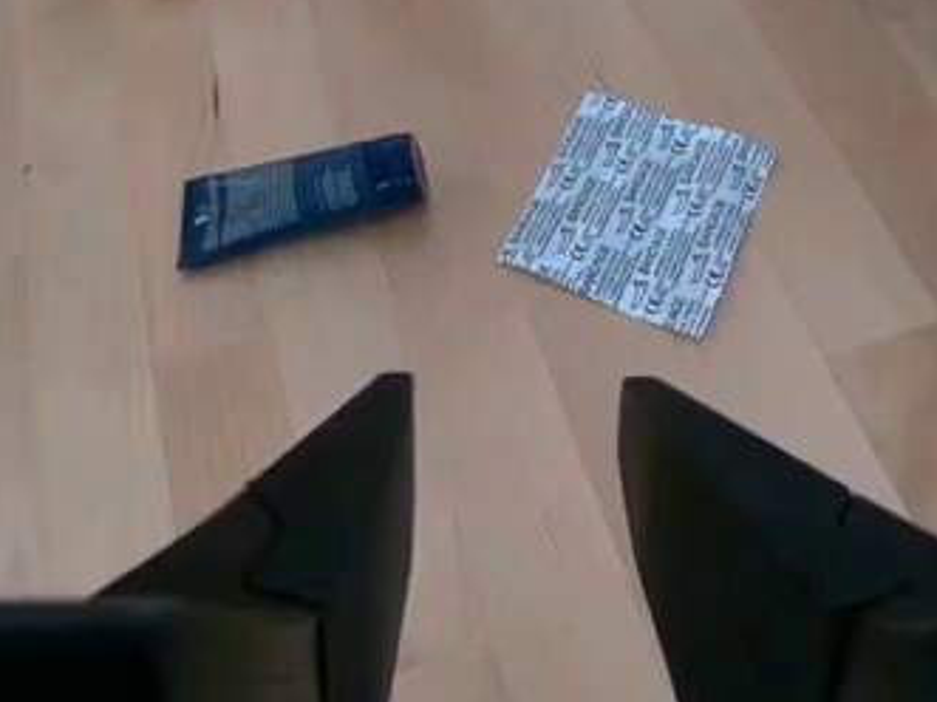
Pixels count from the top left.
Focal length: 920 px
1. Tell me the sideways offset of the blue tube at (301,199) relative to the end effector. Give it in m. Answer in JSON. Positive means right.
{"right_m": -0.066}
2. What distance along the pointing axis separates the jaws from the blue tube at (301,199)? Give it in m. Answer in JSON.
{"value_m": 0.249}
